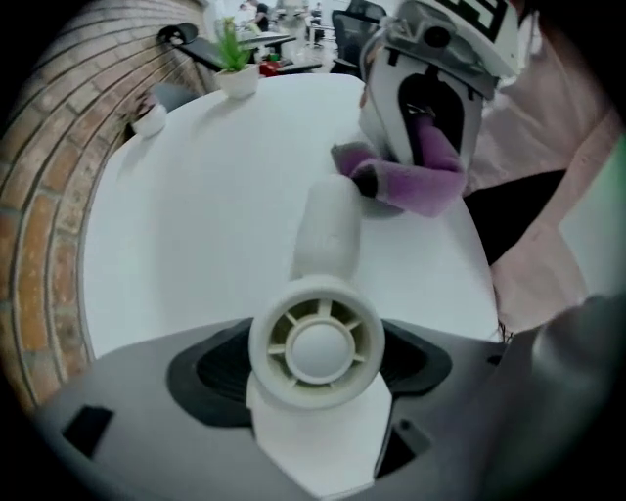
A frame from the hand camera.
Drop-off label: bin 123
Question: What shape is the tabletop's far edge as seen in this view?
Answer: It looks curved, with rounded corners.

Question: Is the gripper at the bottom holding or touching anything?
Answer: It appears to be holding an off-white object with a round, spoked end.

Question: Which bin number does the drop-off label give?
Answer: The label gives bin 123.

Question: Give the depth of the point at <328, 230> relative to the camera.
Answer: Approx. 4.3 inches.

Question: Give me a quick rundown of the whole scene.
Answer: A fisheye wrist view looks across a white table beside a brick-patterned surface, with small potted plants toward the far edge. A pale object with a round, spoked end is in the foreground, and a second gripper-like device with a purple item sits at the right next to someone in light pink clothing. An office area with dark chairs is visible in the background.

